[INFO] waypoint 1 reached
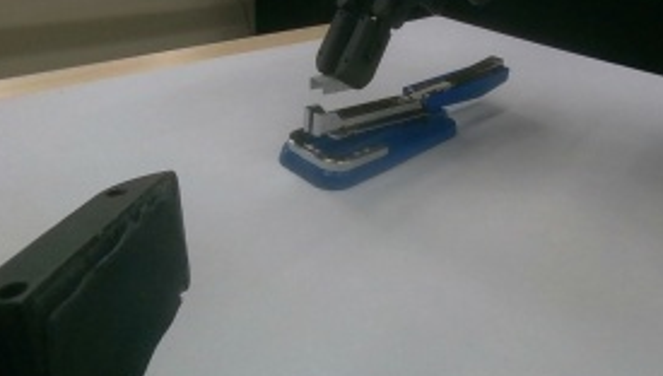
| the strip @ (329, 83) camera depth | 312 mm |
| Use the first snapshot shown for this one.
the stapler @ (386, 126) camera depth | 346 mm |
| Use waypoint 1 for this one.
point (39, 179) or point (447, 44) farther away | point (447, 44) |
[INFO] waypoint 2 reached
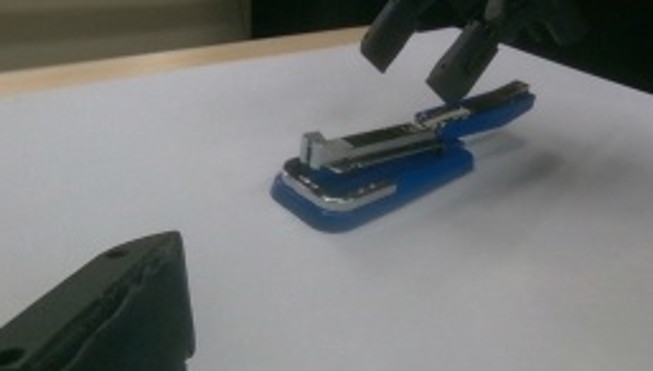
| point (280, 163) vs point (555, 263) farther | point (280, 163) |
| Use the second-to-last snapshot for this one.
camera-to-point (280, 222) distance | 284 mm |
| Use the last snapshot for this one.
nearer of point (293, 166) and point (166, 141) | point (293, 166) |
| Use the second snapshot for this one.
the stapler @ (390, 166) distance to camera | 318 mm |
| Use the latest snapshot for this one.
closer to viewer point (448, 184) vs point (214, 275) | point (214, 275) |
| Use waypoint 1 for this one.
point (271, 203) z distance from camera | 298 mm |
